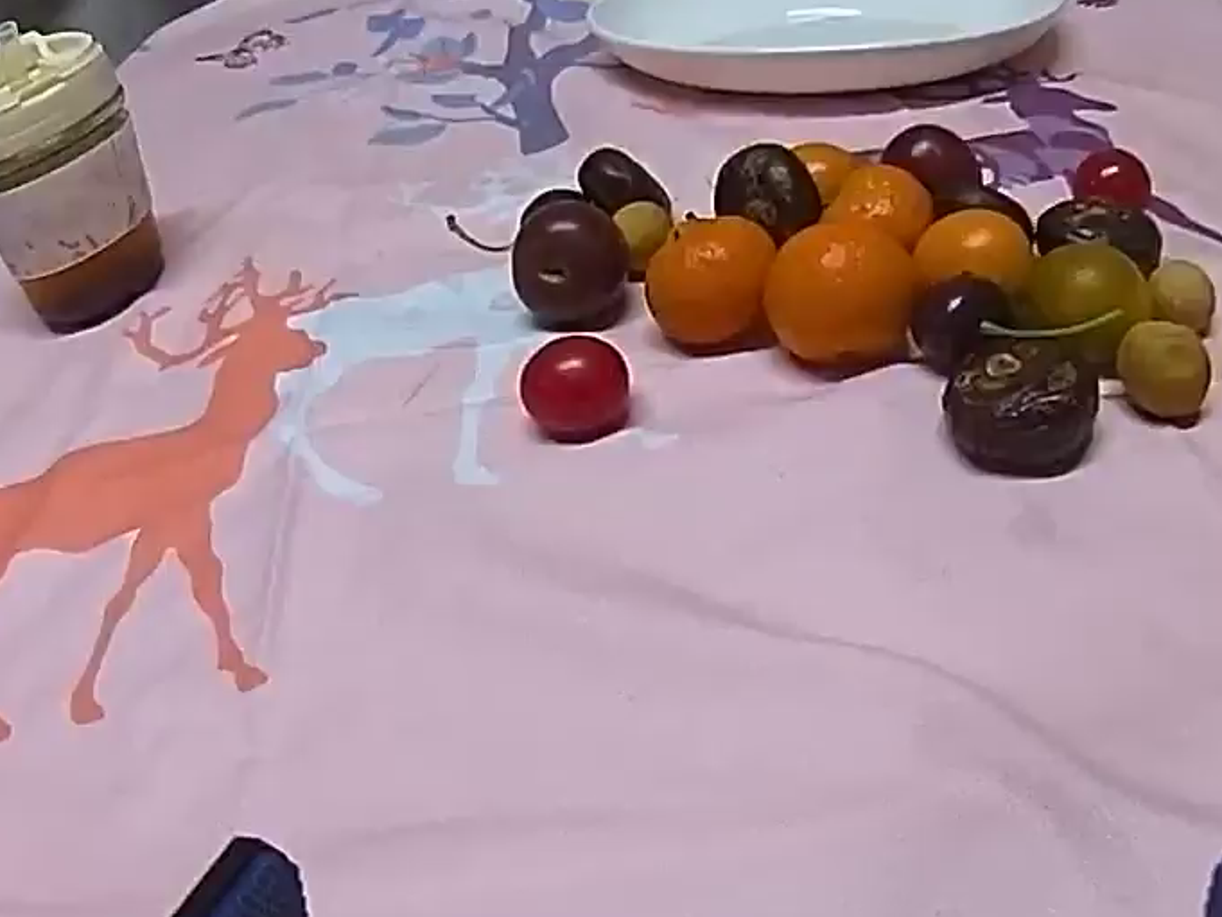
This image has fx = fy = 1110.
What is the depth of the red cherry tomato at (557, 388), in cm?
31.6
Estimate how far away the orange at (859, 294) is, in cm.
31.7
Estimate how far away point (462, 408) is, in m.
0.333
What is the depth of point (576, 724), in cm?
23.5
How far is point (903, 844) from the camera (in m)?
0.196
